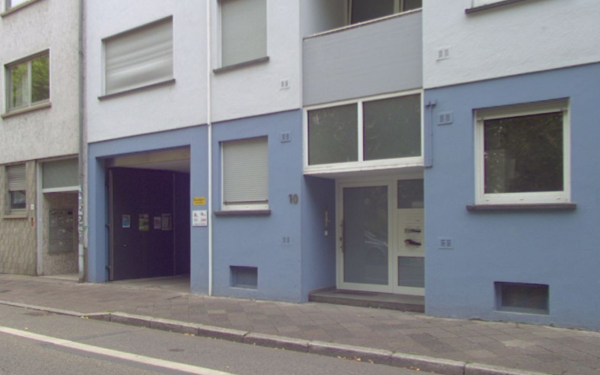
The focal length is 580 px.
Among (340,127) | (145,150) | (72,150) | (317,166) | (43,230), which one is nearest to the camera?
(317,166)

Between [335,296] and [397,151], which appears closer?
[397,151]

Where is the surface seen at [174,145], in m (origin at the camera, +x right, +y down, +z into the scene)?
(-2.64, -0.86, 12.12)

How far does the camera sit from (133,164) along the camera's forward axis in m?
13.3

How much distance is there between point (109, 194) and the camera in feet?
46.6

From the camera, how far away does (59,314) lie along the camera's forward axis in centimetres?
1032

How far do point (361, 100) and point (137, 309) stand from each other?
5257mm

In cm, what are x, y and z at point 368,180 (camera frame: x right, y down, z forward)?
(123, -12, 1091)

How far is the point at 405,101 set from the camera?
31.2ft

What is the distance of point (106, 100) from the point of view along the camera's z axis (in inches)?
529

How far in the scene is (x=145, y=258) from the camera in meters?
14.8

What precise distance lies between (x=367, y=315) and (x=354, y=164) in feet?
7.81

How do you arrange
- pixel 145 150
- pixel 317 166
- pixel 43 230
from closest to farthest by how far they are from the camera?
pixel 317 166, pixel 145 150, pixel 43 230

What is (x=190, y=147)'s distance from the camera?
39.1 feet

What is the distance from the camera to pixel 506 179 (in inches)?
362

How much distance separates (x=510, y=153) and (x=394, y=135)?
175 centimetres

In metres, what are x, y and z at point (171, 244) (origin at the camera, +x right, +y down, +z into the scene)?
(-3.48, 1.50, 15.40)

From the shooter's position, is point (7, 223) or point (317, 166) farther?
point (7, 223)

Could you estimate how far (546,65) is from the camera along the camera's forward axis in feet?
27.1

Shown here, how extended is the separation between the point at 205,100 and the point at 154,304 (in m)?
4.05

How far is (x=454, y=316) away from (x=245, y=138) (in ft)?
15.9

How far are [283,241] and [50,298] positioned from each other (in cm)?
550
